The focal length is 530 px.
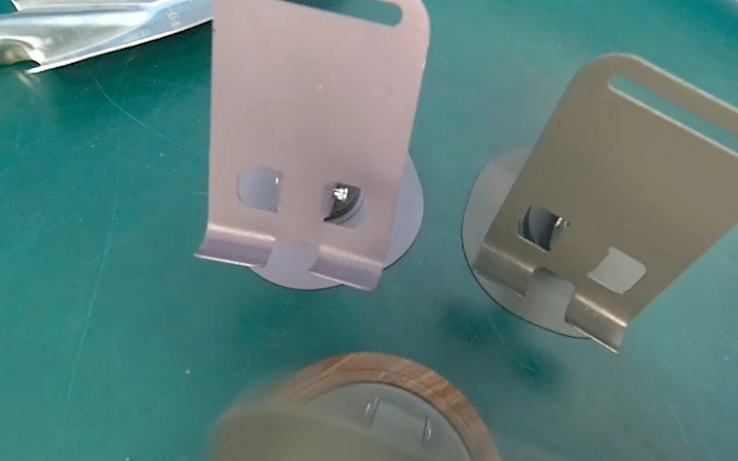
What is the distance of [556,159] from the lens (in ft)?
0.51

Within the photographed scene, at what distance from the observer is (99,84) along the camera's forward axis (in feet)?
0.78

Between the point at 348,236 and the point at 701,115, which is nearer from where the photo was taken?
the point at 701,115

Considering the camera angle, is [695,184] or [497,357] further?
[497,357]

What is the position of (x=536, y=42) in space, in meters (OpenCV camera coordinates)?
(0.089, -0.092, 0.279)

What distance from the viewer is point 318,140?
162 millimetres

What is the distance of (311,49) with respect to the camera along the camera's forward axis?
0.15 m

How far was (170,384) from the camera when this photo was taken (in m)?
0.18

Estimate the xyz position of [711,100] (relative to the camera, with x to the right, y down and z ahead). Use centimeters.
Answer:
(8.7, -3.1, 13.1)

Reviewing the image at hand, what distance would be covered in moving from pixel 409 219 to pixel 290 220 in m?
0.06

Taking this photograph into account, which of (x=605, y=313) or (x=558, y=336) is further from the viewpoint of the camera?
(x=558, y=336)

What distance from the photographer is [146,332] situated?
19.1cm

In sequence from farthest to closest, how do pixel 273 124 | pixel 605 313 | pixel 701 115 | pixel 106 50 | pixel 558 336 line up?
pixel 106 50, pixel 558 336, pixel 605 313, pixel 273 124, pixel 701 115

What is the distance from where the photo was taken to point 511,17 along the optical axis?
0.29 meters

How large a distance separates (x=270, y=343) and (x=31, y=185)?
0.359ft

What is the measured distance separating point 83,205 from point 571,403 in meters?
0.20

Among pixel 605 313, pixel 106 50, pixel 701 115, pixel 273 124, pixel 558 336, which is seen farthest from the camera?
pixel 106 50

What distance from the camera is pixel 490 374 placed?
0.20m

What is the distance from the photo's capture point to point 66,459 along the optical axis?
170mm

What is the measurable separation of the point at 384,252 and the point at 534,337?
0.244 feet

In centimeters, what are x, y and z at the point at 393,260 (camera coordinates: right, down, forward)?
(1.1, 1.1, 21.2)

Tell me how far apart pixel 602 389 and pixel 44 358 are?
200mm

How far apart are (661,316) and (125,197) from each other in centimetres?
22.1
